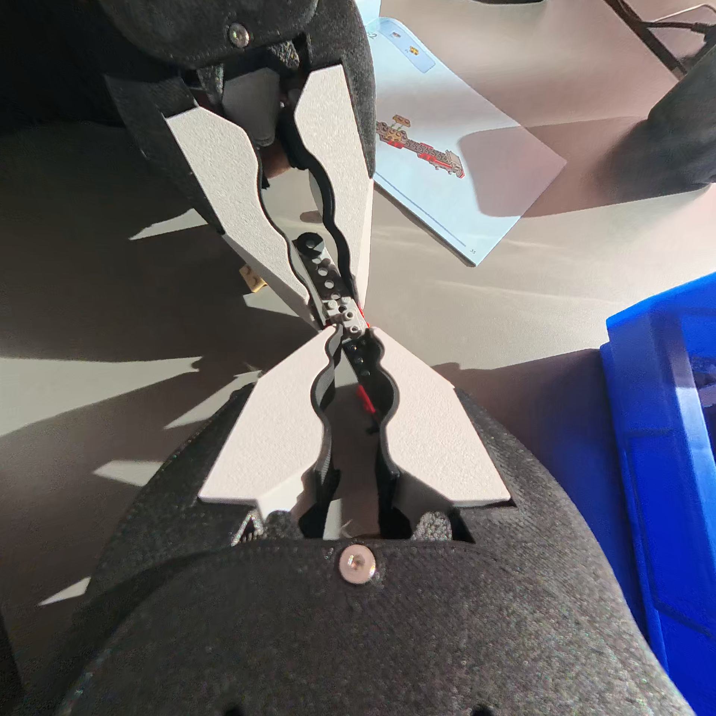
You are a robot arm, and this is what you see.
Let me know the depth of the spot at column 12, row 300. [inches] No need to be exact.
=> 6 inches.
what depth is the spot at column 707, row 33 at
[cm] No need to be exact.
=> 28 centimetres.
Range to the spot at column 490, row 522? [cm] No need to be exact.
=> 6 centimetres.
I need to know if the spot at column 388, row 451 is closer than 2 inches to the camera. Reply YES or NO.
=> NO.
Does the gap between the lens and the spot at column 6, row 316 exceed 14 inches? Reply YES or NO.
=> NO.
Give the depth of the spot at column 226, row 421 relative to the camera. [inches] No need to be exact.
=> 3 inches.
